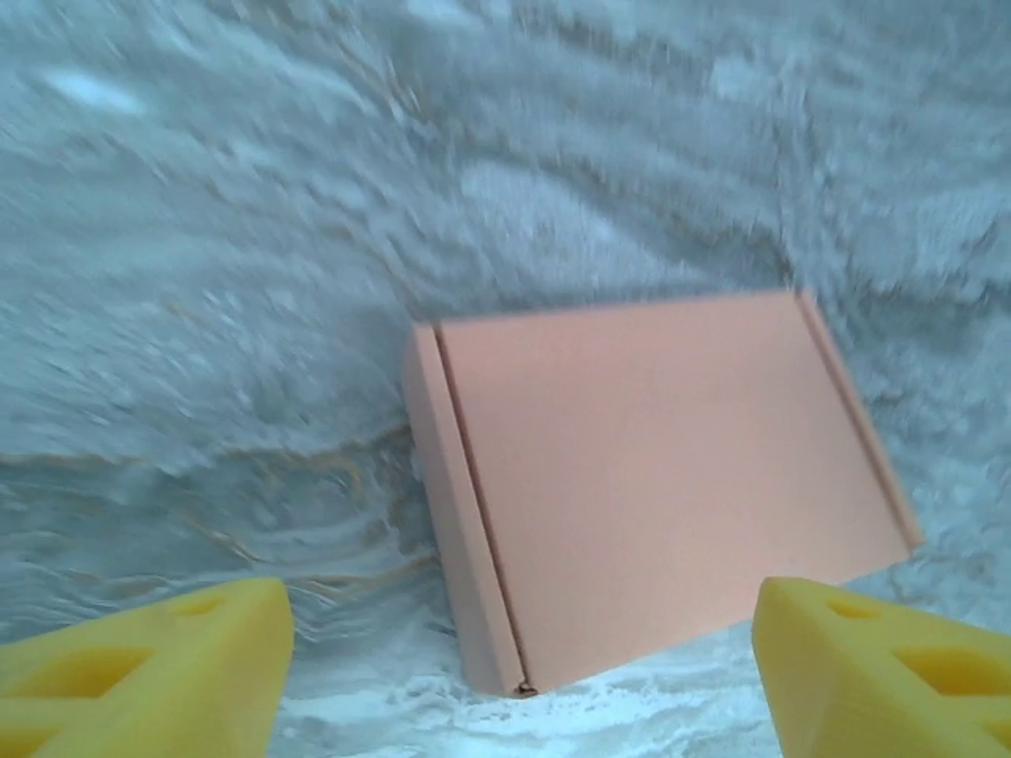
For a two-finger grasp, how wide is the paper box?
Approximately 100 mm.
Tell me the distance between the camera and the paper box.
That's 183 mm.
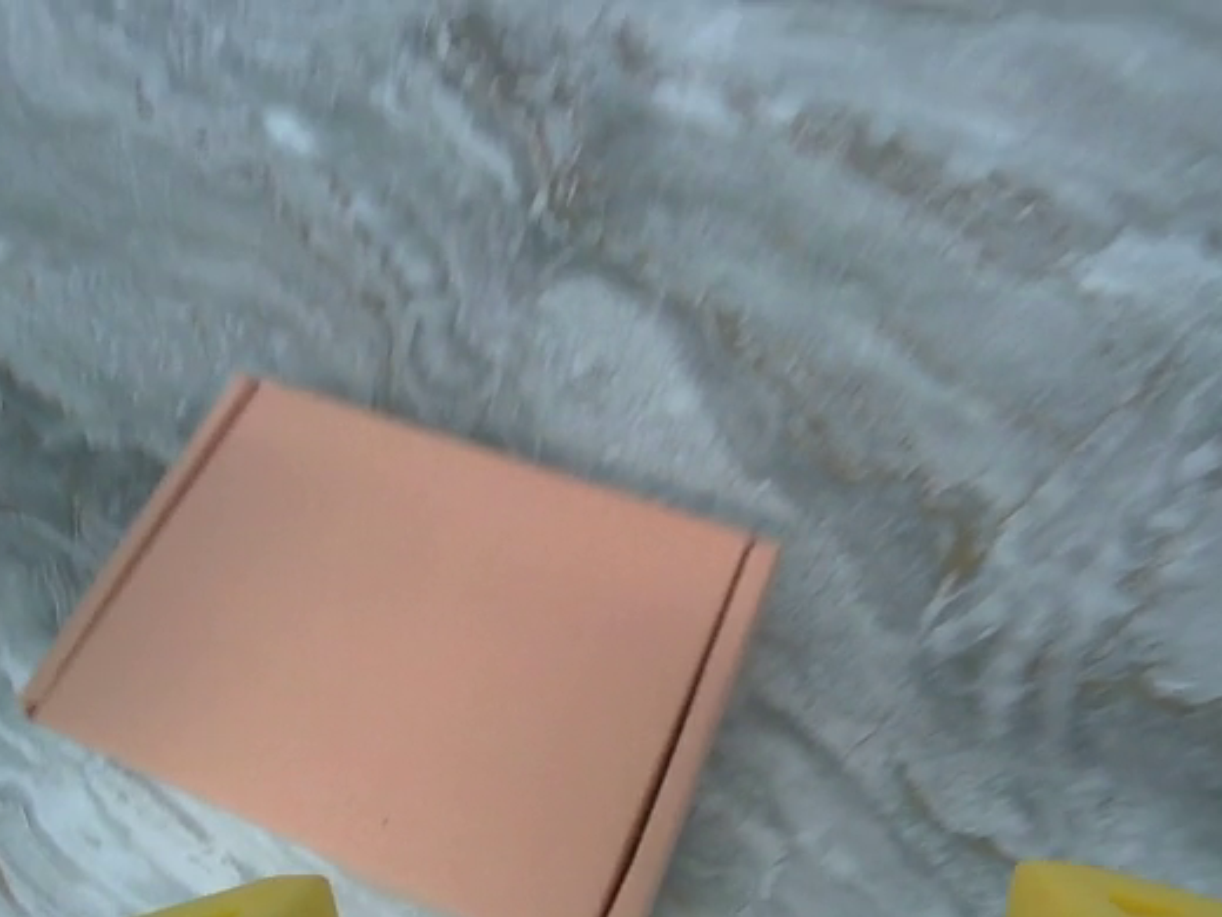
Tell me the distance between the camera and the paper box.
That's 210 mm.
